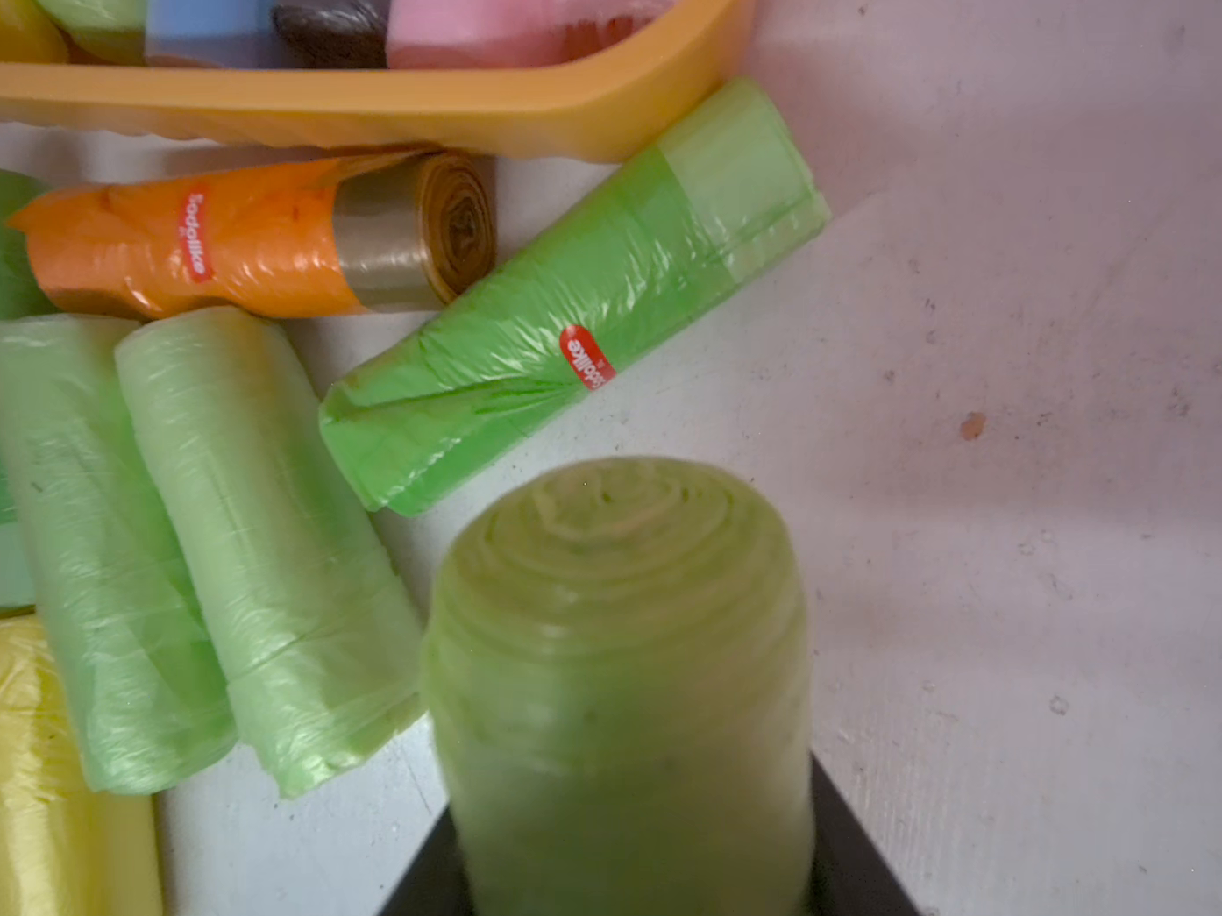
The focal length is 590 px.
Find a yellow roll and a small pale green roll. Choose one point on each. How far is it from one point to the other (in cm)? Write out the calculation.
Yellow roll: pixel (74, 900), depth ≈ 20.8 cm
Small pale green roll: pixel (313, 626), depth ≈ 17.5 cm
Difference in the image plane ≈ 14.4 cm
Depth difference = 20.8 − 17.5 = 3.3 cm
Total distance = √(difference in the image plane² + depth difference²) = √(14.4² + 3.3²) = 14.8 cm
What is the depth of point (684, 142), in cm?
14.9
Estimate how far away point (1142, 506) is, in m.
0.166
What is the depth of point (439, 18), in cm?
15.5
